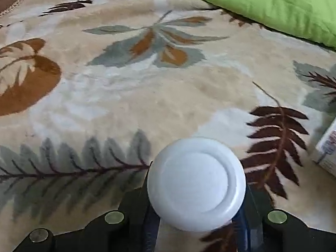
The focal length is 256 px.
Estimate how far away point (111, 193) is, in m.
0.160
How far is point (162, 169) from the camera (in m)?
0.073
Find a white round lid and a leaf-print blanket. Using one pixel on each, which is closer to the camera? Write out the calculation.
White round lid: at (196, 185), depth ≈ 7.2 cm
Leaf-print blanket: at (73, 83), depth ≈ 22.8 cm
Compare the depths: 7.2 < 22.8
Closer: white round lid
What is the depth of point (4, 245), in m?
0.114
